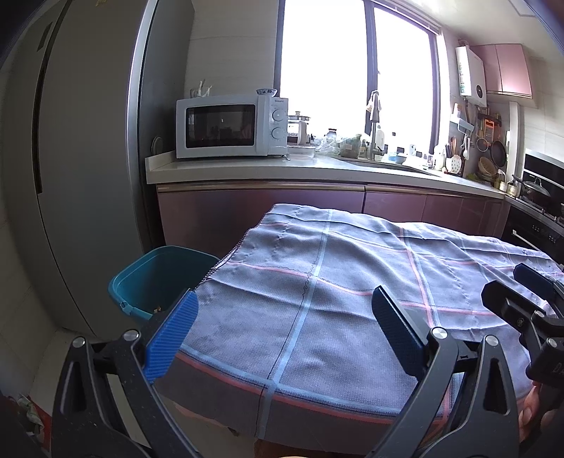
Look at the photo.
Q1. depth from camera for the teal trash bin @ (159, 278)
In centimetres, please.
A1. 42 centimetres

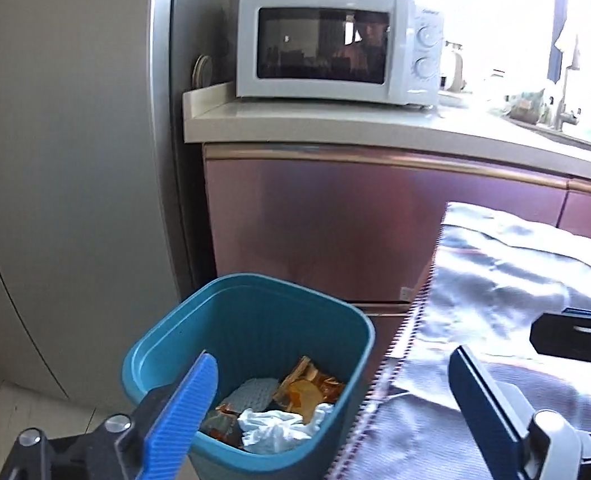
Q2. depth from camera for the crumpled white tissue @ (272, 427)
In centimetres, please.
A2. 26 centimetres

